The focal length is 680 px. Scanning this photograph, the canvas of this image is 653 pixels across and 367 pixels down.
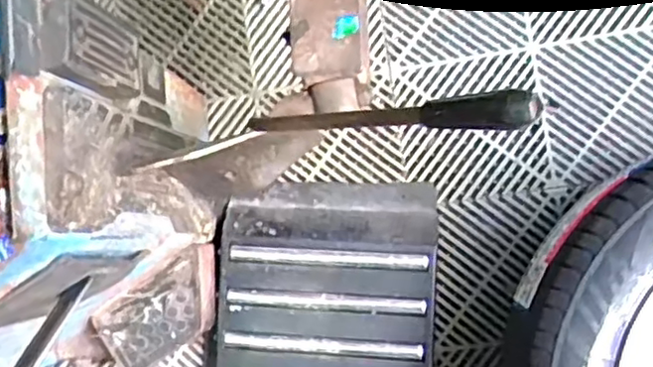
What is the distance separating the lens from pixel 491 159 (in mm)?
925

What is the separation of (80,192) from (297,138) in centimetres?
23.5

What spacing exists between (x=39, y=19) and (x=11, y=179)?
132mm

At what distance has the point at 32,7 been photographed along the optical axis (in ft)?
1.718

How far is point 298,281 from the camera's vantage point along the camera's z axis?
92.9 centimetres

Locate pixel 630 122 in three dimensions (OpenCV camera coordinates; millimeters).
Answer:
(399, -80, 898)

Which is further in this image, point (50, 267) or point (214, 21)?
point (214, 21)

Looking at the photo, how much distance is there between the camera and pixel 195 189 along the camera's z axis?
2.542 feet

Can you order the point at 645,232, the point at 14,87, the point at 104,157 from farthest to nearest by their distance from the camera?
the point at 645,232 > the point at 104,157 > the point at 14,87

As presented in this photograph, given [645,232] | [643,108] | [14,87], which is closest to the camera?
[14,87]

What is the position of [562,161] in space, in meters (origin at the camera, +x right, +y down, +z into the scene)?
(0.313, -0.030, 0.910)

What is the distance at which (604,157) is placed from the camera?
89.5 cm

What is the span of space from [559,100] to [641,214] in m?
0.266

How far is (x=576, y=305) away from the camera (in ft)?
2.294

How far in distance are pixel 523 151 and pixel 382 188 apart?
0.196m

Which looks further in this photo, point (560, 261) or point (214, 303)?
point (214, 303)

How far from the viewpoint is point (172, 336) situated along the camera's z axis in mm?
909

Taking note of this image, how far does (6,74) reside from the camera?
502 mm

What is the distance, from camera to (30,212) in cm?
51.0

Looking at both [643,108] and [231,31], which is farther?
[231,31]

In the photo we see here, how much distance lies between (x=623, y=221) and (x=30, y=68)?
57.0 cm

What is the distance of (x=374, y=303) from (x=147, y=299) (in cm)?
30.4

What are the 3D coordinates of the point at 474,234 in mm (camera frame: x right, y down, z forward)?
(200, 69, 924)
